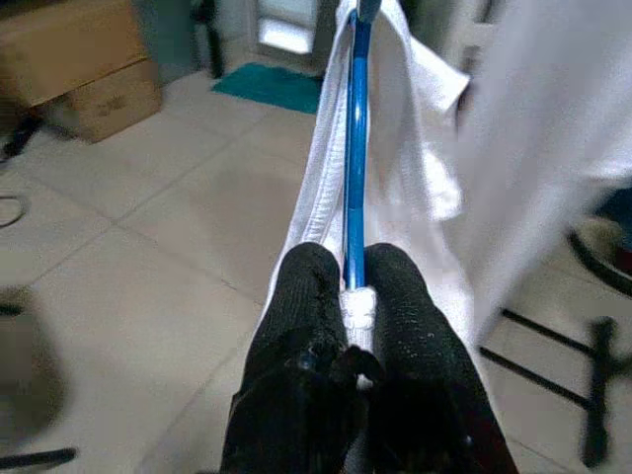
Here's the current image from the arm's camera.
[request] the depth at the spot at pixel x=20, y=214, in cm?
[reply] 114.8
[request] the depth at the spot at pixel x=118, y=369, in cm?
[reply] 88.3
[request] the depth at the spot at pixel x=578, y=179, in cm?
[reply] 55.4
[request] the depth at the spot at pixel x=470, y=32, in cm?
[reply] 112.0
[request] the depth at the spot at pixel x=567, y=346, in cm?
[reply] 92.9
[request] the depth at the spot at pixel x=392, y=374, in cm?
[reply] 6.3
